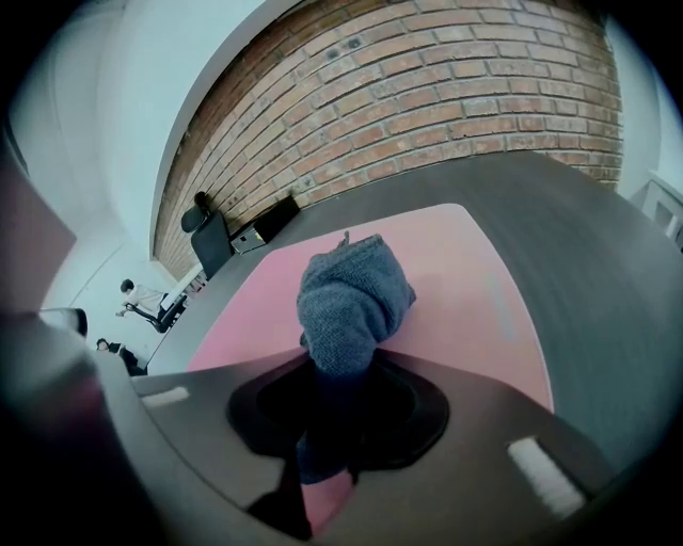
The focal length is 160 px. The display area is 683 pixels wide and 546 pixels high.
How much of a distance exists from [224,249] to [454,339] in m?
1.012

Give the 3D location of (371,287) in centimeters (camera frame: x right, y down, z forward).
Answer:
(1.7, 1.2, 8.9)

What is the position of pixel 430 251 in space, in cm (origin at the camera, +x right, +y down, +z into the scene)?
(10.5, -1.7, 17.6)

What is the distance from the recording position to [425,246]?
185mm

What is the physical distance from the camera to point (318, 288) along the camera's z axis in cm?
9.3

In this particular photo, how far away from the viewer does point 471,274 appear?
0.426 feet

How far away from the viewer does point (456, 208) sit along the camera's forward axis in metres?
0.211

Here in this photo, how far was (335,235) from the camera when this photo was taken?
12.43 inches

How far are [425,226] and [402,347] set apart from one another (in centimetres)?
17.1

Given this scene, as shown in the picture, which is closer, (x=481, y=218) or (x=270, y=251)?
(x=481, y=218)

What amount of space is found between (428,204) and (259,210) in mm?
778

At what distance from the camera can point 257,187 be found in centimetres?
66.3

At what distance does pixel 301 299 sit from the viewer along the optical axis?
3.70 inches

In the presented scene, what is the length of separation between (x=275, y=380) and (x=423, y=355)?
0.101 m

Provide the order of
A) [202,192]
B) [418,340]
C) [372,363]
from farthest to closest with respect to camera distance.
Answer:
1. [202,192]
2. [418,340]
3. [372,363]

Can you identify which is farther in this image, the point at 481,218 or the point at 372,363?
the point at 481,218

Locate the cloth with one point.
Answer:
(352, 292)

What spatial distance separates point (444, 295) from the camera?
0.130m
